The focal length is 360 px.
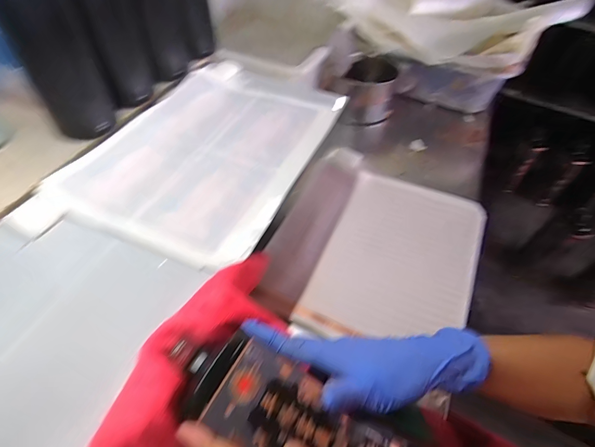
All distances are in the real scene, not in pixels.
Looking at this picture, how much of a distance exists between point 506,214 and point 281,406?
3.358ft

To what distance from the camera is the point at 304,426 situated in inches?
9.41

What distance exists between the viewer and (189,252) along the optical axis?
1.161 feet

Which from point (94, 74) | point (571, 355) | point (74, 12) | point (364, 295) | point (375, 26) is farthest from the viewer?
point (375, 26)

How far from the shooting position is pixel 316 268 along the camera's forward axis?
56.9 cm

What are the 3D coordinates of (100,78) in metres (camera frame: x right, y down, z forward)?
(-0.246, -0.181, 0.445)

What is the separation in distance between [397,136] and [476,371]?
0.53m

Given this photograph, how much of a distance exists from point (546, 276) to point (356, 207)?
0.55 meters

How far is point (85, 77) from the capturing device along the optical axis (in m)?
0.43

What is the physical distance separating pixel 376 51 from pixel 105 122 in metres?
0.57

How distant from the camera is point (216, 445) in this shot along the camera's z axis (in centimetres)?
23.1

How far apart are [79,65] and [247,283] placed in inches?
12.87

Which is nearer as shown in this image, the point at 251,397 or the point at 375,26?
the point at 251,397

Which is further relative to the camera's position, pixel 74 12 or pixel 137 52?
pixel 137 52

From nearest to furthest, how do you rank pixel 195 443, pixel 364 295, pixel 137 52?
pixel 195 443 < pixel 137 52 < pixel 364 295

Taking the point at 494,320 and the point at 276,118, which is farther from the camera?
the point at 494,320

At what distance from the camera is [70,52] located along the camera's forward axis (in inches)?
15.90

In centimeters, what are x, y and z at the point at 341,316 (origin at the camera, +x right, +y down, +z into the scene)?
(6.9, 14.5, 55.5)

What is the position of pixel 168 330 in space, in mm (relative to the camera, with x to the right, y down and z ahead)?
(-101, 83, 278)

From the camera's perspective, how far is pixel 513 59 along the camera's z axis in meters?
0.61

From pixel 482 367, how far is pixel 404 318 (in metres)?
0.27

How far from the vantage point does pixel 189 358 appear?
275 mm

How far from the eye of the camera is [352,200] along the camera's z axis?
0.59 meters
